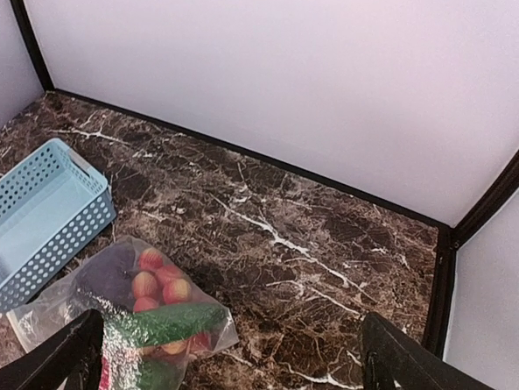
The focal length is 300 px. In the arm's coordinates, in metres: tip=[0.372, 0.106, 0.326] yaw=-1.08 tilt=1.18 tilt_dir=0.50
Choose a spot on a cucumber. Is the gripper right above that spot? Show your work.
Cucumber: pixel (164, 324)
Spot straight below the gripper: (234, 382)
Error right in the picture: about -0.074 m
Error up in the picture: about 0.053 m
Picture right, in the arm's axes = (cos(yaw), sin(yaw)) = (cos(-1.08), sin(-1.08)) = (0.471, -0.882)
Picture up, in the arm's axes = (-sin(yaw), cos(yaw)) = (0.882, 0.471)
Move = error right * picture right + error up * picture up = -0.074 * (0.471, -0.882) + 0.053 * (0.882, 0.471) = (0.012, 0.090) m
Goal = tip + move = (0.372, 0.106) + (0.012, 0.090) = (0.384, 0.196) m
Length of the move = sqrt(0.012^2 + 0.090^2) = 0.091 m
Lined up (within 0.02 m)? 0.091 >= 0.02, so no
